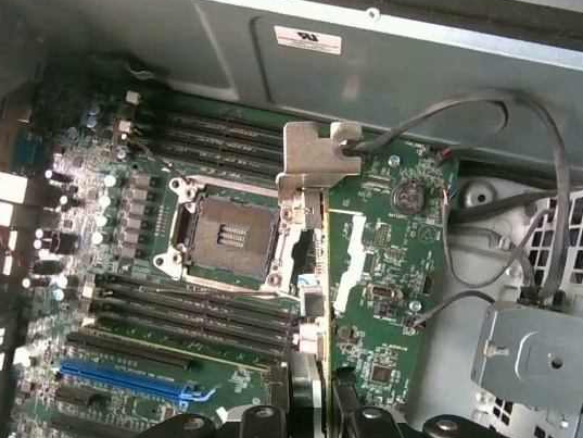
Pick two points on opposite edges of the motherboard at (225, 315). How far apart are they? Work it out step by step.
True span ≈ 28.1 cm
Endpoints: (22, 281), (417, 348)
Span in the image = √((417 - 22)² + (348 - 281)²) = 401 px
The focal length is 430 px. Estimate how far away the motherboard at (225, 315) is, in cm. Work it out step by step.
Distance = focal length · true span / span in the image = 430 · 28.1 / 401 = 30.1 cm
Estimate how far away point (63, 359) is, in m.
0.31
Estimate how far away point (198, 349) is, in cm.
30.1
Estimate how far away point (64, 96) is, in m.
0.31
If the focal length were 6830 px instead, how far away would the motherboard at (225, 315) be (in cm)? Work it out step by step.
Distance = focal length · true span / span in the image = 6830 · 28.1 / 401 = 478.6 cm
